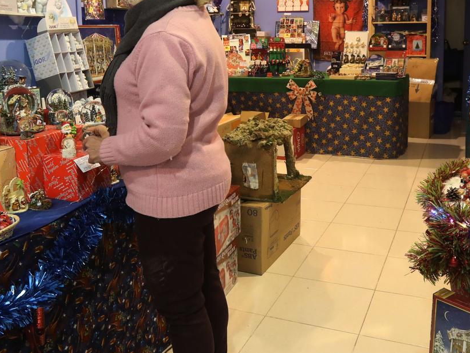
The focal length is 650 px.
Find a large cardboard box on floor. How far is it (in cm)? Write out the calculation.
Position in the image: (267, 229)
Endpoints: (241, 272), (298, 181)
Span in the image = √((298 - 241)² + (272 - 181)²) = 107 px
Actual span ≈ 47.8 cm
Depth = focal length × actual span / span in the image = 650 × 47.8 / 107 = 290.4 cm
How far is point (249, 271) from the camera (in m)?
2.884
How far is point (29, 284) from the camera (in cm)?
157.4
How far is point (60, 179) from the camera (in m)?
1.831
